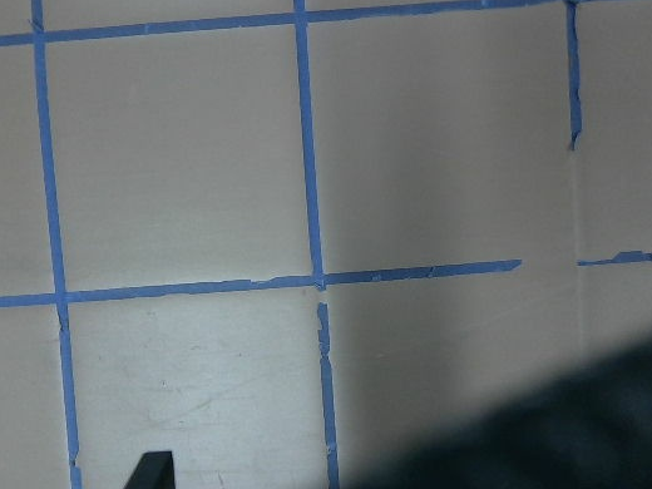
what depth is pixel (x=18, y=118) at
[A] 523 millimeters [B] 1117 millimeters
Answer: A
How far is pixel (x=52, y=380) away from pixel (x=18, y=118)?
[A] 169 millimeters [B] 244 millimeters
Answer: B
What distance separates pixel (x=385, y=109) from the camera?
[A] 532 millimeters [B] 334 millimeters [C] 209 millimeters
Answer: A
Please report the distance between the lens and pixel (x=608, y=38).
[A] 1032 millimeters [B] 536 millimeters [C] 3828 millimeters [D] 1987 millimeters
Answer: B
Taking 1200 millimeters as the threshold, is pixel (x=52, y=380) beyond it from the camera?
[A] Yes [B] No
Answer: B
distance camera pixel (x=286, y=231)
[A] 754 millimeters [B] 533 millimeters
Answer: B
For the log: distance between pixel (x=385, y=109) and pixel (x=329, y=302)?
[A] 96 millimeters [B] 50 millimeters [C] 184 millimeters [D] 26 millimeters
Answer: C
What is the distance between the camera and pixel (x=464, y=301)?
[A] 539 millimeters [B] 252 millimeters
Answer: A
